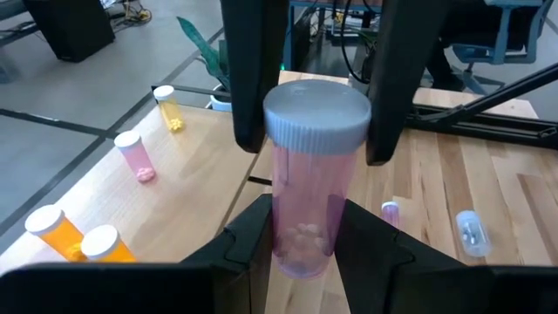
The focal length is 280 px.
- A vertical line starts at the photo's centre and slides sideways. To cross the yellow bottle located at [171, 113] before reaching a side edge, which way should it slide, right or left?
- Left
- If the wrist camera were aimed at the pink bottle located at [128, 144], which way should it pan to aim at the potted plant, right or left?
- Right
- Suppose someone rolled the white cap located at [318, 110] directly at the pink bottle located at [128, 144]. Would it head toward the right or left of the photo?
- Left
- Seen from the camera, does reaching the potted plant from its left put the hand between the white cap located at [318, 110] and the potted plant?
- No
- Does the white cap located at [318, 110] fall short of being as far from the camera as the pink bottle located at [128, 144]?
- Yes
